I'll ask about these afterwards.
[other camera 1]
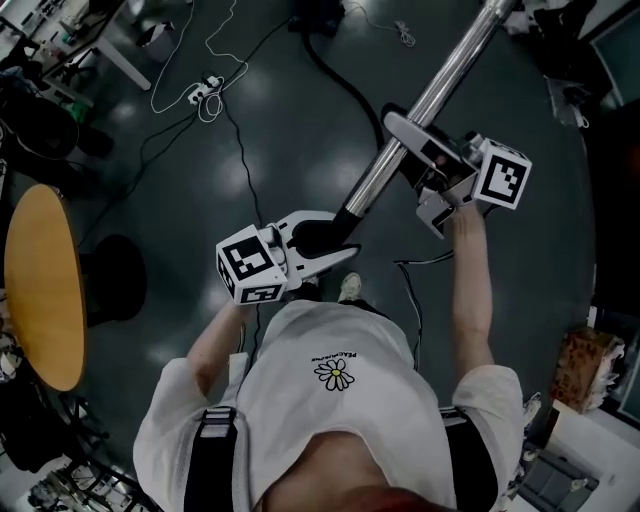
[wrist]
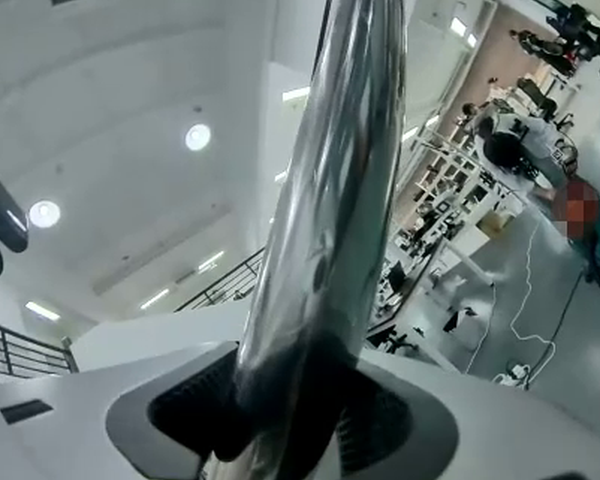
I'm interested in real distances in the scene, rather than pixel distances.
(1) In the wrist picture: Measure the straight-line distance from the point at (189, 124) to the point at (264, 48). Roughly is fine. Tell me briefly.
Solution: About 8 ft, straight-line.
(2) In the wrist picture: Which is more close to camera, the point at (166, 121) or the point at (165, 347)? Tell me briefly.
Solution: I'd say the point at (165, 347).
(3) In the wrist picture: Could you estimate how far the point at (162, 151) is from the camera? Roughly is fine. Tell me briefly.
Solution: I'd estimate 15 ft.
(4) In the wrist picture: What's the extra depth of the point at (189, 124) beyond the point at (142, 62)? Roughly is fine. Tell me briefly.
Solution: Just about 5 ft.
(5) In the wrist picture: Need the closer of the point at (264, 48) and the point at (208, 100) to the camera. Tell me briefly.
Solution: The point at (264, 48) is nearer the lens.
